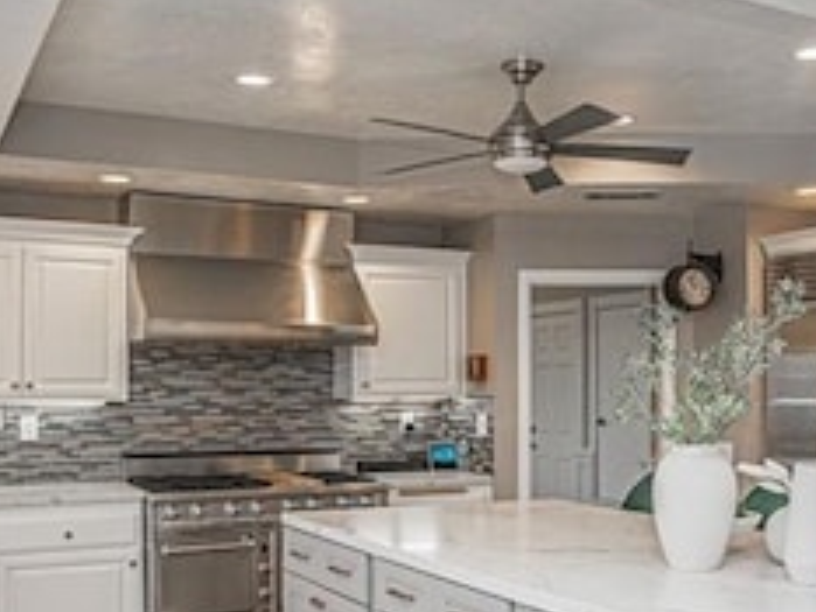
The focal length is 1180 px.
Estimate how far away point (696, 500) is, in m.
2.988
